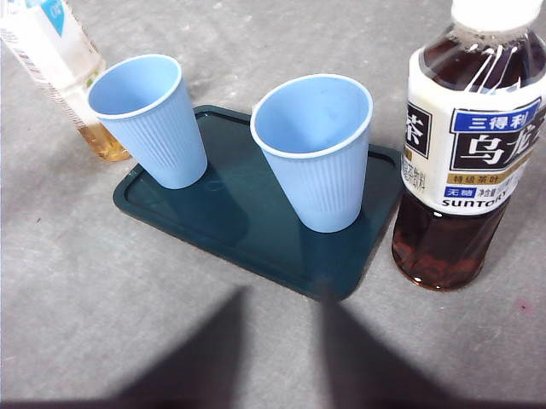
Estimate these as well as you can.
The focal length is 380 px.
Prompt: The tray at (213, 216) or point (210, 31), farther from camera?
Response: point (210, 31)

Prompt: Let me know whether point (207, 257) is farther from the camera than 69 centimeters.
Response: no

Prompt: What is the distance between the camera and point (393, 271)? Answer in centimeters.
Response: 30.0 centimeters

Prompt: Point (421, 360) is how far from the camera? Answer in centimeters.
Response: 25.9 centimeters

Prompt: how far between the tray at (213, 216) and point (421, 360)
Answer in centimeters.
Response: 20.8 centimeters

